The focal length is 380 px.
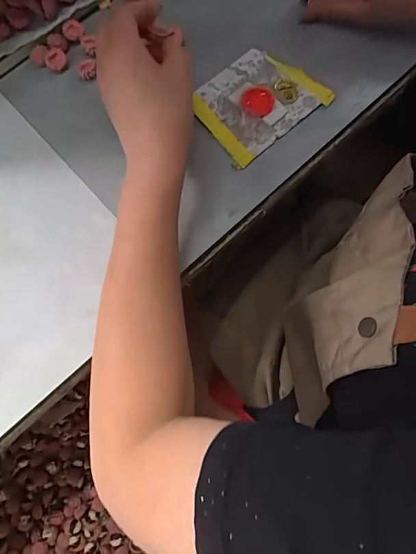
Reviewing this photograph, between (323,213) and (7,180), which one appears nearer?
(7,180)

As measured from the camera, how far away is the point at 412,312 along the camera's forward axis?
21.4 cm

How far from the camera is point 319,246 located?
0.418 meters

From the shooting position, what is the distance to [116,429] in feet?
0.706

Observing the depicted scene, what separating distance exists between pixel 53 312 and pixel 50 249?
0.188ft

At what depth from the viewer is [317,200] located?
0.467m

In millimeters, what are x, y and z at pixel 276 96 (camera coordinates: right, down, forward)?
(64, -170, 357)

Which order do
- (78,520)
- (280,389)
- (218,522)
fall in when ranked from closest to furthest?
(218,522) → (280,389) → (78,520)

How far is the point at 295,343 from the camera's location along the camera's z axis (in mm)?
354

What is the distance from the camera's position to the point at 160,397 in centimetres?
22.3

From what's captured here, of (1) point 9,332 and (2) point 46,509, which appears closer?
(1) point 9,332

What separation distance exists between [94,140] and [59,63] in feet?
0.270

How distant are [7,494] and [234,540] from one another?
51.6 cm

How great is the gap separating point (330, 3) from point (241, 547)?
0.438m

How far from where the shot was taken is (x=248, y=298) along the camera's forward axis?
44.1cm

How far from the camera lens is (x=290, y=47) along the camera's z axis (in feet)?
1.200

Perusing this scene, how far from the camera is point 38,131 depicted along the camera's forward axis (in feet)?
1.180

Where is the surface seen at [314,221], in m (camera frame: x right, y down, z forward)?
(0.121, -0.063, 0.435)

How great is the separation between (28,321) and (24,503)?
1.208 feet

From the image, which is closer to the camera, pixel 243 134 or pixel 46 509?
pixel 243 134

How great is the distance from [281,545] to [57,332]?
0.237 m

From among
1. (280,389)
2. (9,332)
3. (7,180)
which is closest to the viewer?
(9,332)

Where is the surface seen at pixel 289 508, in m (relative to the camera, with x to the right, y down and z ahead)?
(0.031, 0.088, 0.145)
